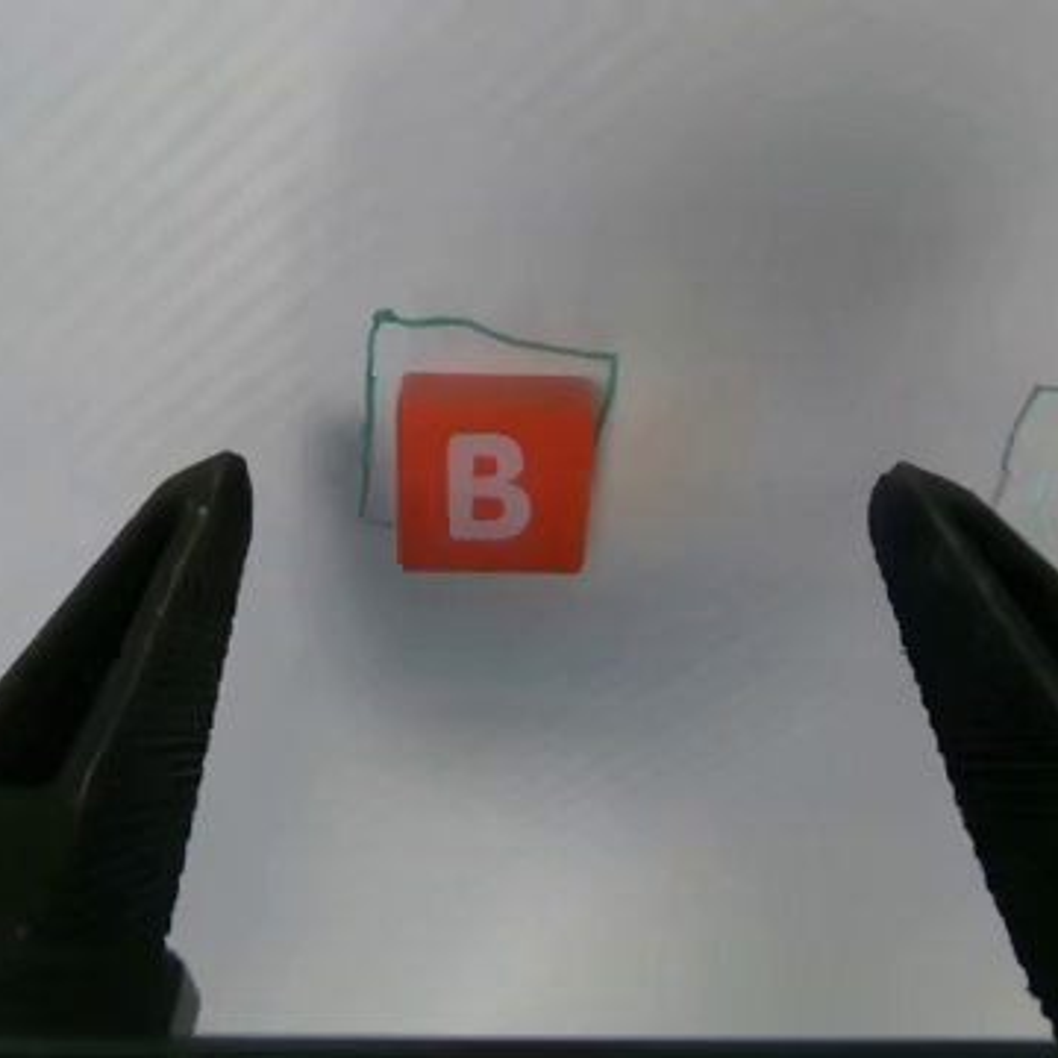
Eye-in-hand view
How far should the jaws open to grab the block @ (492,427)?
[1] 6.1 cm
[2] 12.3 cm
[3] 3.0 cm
[3]
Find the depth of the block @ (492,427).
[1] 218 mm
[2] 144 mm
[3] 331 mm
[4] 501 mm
[2]
